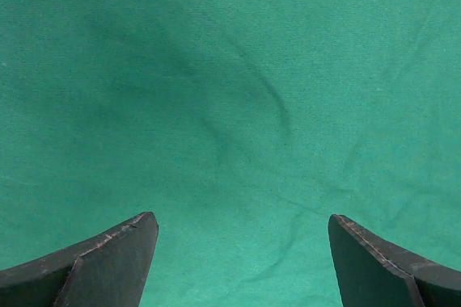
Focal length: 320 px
Q1. Euclidean distance, fingertips → the green cloth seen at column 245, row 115?
A1. 8.6 centimeters.

